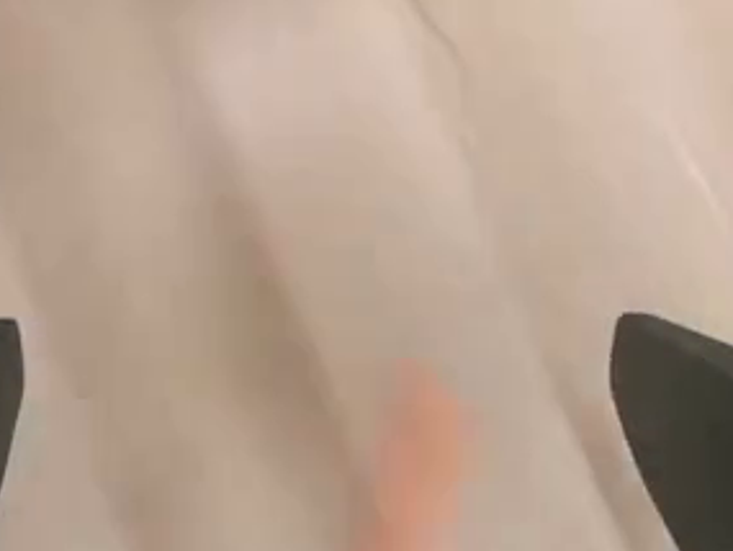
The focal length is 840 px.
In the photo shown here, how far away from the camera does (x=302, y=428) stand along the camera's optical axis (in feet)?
0.572

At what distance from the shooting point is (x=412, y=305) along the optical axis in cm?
17.4

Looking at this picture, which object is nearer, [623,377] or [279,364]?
[623,377]

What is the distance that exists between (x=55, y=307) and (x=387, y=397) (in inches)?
2.79

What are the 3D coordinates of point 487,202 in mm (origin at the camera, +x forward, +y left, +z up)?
(173, -24, 15)

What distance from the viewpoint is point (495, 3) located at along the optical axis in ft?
0.552

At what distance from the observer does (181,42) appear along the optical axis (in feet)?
0.534

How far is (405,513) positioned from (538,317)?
0.159 ft

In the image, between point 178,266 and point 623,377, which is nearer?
point 623,377

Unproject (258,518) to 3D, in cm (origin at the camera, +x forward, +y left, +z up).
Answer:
(17.5, 2.3, -5.0)

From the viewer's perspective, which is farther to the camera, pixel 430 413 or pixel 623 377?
pixel 430 413

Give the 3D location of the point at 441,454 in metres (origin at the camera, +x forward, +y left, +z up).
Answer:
(0.178, -0.014, -0.036)

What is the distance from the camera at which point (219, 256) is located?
0.169 m

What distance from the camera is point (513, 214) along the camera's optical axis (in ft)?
0.569

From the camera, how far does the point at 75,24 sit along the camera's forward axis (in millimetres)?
160

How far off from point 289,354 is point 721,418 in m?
0.095

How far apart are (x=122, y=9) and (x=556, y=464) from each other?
12.8cm

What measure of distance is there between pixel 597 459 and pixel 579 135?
6.6 cm

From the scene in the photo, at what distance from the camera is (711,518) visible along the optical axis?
0.096 m

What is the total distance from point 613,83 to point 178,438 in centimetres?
11.4

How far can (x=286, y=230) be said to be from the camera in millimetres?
169
